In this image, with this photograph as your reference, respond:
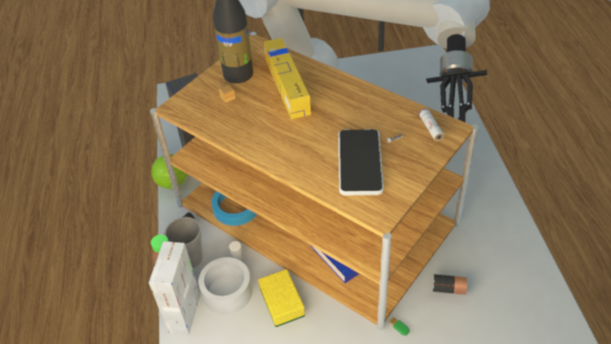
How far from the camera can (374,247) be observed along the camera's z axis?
114.3 cm

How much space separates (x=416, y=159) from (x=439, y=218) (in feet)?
0.95

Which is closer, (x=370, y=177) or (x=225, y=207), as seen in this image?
(x=370, y=177)

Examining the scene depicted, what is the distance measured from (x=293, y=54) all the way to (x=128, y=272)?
133.5 cm

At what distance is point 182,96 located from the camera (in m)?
1.24

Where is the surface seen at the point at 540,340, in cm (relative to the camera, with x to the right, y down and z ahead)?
(41.6, 29.8, 116.5)

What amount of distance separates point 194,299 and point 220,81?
0.42m

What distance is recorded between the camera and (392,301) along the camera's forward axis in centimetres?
122.1

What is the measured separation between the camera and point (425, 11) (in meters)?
1.41

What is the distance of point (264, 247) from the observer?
131.9cm

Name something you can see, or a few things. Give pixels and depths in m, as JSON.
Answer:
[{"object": "bottle", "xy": [231, 29], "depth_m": 1.167}, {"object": "box", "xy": [175, 288], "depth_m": 1.103}, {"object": "phone", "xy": [359, 163], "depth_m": 1.089}]

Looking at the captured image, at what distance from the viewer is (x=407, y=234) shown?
1.16m

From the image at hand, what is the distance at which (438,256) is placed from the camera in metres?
1.30

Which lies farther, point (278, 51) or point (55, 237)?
point (55, 237)

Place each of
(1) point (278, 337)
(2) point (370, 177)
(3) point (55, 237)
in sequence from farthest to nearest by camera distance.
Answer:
(3) point (55, 237) → (1) point (278, 337) → (2) point (370, 177)

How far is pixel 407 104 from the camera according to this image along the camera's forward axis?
3.916 feet

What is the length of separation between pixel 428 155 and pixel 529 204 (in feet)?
4.95

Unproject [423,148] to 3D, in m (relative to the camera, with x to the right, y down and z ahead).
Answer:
(0.202, -0.041, 1.117)
